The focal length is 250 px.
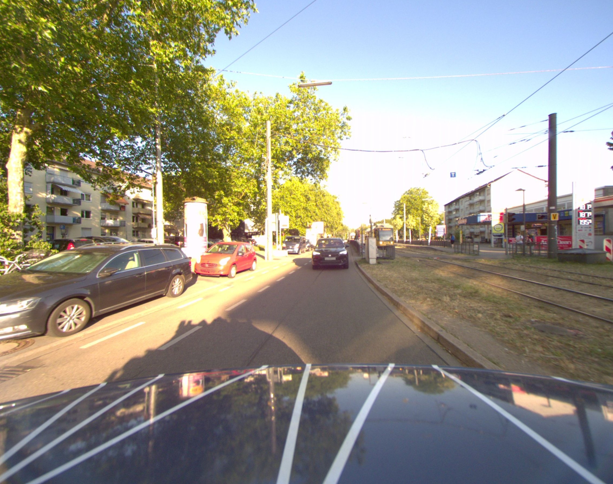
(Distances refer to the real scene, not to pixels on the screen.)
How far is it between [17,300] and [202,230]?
1343 cm

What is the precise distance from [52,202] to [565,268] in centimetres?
5193

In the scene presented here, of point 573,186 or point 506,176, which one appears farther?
point 506,176

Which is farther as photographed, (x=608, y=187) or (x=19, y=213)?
(x=608, y=187)

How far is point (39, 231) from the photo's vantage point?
980 cm

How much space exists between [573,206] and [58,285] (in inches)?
1406

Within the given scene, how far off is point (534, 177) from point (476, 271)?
2745 inches

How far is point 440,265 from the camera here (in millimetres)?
13902

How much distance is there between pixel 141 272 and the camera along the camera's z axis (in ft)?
18.9

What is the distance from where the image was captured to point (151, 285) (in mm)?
5886

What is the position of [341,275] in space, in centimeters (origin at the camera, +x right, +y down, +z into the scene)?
(156, 150, 1091)

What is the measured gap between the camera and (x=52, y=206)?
34.5m

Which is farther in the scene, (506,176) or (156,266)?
(506,176)

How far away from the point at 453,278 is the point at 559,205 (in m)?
52.2

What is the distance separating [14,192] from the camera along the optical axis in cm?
887

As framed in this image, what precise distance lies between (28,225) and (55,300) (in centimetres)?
862

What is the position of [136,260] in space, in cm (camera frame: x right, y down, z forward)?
(-395, 43, 577)

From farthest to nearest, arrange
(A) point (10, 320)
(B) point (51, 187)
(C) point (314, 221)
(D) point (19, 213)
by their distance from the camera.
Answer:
(C) point (314, 221)
(B) point (51, 187)
(D) point (19, 213)
(A) point (10, 320)

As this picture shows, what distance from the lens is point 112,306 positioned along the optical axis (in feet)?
16.1

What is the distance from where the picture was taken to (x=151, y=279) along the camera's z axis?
5927mm

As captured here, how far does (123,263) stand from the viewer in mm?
5543

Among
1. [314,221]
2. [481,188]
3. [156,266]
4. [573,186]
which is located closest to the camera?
[156,266]

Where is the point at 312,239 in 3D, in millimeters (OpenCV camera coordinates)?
(1032, -317, 39008)
